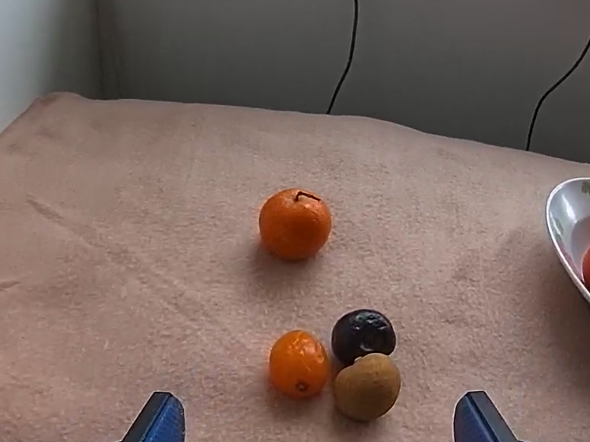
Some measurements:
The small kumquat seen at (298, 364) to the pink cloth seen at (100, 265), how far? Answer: Roughly 0.117 m in a straight line.
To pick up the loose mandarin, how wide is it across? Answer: It measures about 0.037 m.
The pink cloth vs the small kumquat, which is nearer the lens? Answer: The small kumquat sits closer.
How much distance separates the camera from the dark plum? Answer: Somewhere near 0.192 m.
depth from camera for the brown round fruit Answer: Approximately 0.173 m.
